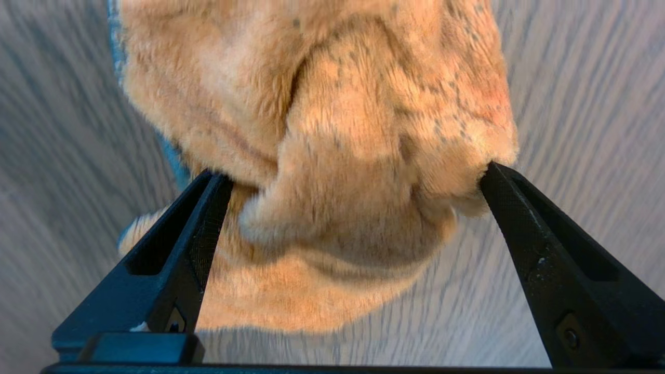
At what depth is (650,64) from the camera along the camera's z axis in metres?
0.128

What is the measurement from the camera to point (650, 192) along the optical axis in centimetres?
16.9
